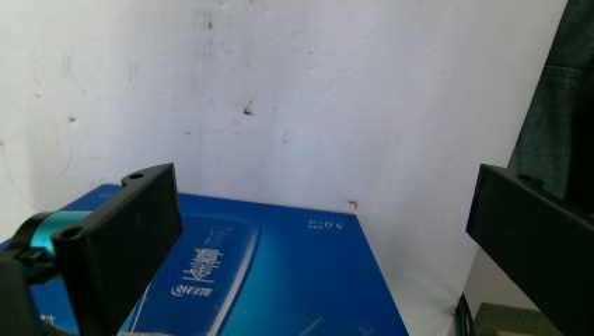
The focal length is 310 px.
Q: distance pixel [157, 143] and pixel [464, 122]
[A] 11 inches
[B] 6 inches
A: A
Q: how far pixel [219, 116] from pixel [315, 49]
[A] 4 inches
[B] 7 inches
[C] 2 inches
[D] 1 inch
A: A
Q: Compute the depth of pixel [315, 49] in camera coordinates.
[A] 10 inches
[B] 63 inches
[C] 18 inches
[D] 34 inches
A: A
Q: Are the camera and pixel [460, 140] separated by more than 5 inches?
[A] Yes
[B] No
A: A
